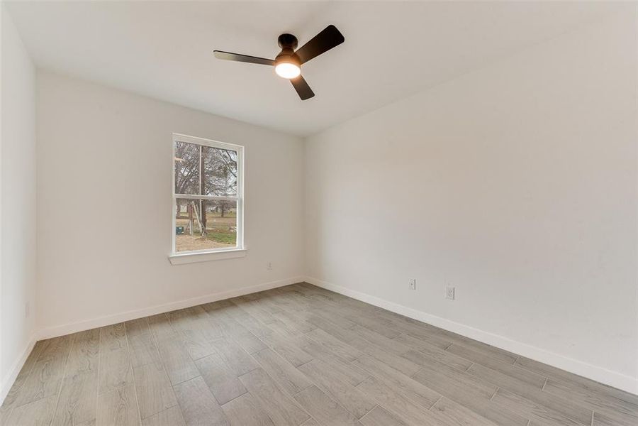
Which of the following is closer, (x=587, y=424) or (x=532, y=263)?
(x=587, y=424)

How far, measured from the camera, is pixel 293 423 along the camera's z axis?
142 centimetres

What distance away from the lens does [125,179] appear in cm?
274

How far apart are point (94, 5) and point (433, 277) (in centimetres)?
354

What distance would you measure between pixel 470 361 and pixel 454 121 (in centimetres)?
219

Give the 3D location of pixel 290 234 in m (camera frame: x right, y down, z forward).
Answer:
(-0.48, 0.37, 4.21)

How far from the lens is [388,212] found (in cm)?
310

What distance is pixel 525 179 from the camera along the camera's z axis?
2.09m

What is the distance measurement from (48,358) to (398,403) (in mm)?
2719

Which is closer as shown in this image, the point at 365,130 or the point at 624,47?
the point at 624,47

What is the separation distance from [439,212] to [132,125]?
3481 mm

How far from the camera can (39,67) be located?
230 cm

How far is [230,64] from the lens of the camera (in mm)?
2248

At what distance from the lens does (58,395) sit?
1.63m

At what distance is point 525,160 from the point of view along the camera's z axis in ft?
6.85

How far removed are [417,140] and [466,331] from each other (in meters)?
2.04

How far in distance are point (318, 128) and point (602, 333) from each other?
3685 millimetres

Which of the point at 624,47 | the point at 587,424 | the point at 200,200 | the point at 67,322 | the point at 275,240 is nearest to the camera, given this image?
the point at 587,424

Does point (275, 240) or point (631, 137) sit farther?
point (275, 240)

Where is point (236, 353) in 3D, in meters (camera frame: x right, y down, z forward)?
(-0.70, 1.19, 2.12)

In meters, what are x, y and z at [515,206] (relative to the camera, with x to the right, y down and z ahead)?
(1.69, -0.06, 2.15)

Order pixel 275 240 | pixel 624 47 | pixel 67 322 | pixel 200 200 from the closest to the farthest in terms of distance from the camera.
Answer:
pixel 624 47 < pixel 67 322 < pixel 200 200 < pixel 275 240

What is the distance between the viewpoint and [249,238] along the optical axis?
147 inches
